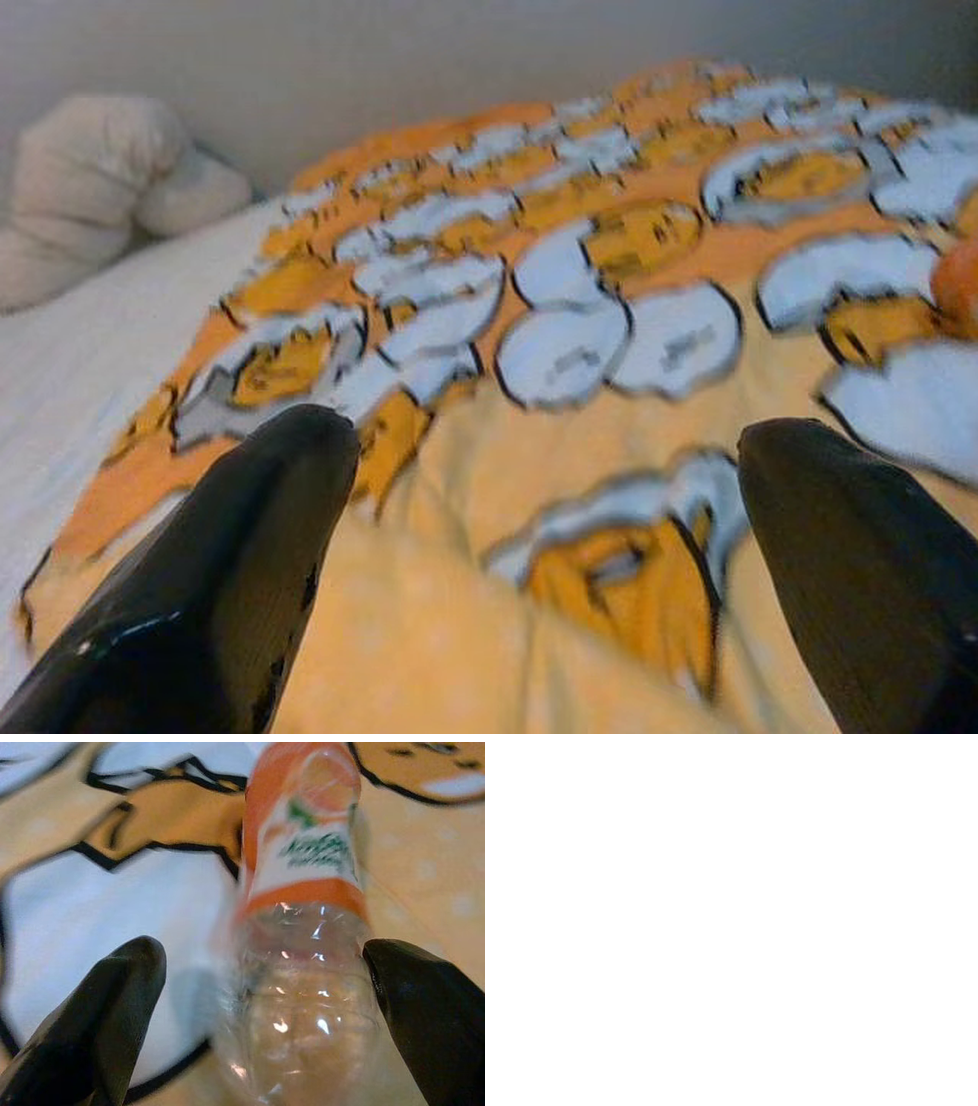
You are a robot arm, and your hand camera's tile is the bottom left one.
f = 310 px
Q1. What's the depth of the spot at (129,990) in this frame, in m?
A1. Approx. 0.073 meters.

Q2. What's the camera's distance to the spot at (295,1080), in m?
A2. Approx. 0.089 meters.

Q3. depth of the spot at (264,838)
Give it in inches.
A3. Approx. 5.1 inches.

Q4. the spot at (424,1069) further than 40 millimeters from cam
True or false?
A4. True.

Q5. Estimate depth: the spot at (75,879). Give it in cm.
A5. Approx. 15.1 centimeters.

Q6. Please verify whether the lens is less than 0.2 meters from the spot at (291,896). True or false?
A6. True.

